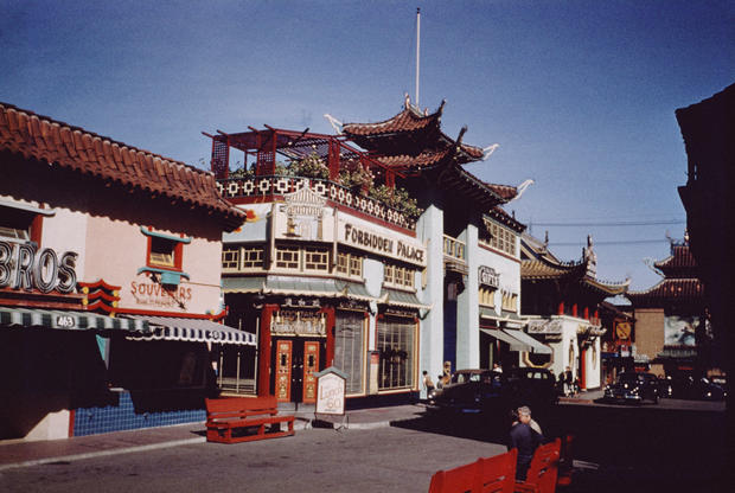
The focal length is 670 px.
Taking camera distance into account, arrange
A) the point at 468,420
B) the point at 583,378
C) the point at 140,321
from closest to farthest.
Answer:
the point at 140,321, the point at 468,420, the point at 583,378

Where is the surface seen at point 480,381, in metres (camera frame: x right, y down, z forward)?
(4.15, 4.94, 24.44)

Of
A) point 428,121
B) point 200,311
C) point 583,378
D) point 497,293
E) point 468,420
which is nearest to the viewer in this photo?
point 200,311

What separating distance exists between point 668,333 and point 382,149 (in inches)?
1731

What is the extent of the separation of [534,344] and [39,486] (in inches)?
1360

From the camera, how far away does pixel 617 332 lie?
5641cm

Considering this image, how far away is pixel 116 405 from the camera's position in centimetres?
1644

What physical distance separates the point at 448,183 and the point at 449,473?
26.0m

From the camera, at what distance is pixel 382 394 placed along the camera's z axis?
88.6ft

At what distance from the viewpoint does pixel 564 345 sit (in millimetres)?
45562

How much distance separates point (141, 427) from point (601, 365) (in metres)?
50.5

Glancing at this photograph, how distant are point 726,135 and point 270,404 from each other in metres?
12.4

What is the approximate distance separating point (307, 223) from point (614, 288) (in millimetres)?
39342

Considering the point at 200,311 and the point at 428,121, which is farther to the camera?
the point at 428,121

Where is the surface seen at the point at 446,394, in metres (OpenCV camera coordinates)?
(2.77, 5.18, 23.38)

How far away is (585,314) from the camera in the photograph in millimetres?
54062

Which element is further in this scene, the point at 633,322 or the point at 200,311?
the point at 633,322

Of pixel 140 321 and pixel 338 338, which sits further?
pixel 338 338

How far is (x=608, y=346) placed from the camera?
62.9 metres

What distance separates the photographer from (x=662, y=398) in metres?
46.7

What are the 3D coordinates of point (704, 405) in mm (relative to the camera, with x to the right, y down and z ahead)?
(19667, 9298, 38844)

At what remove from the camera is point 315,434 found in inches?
725

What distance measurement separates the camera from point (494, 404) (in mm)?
22766
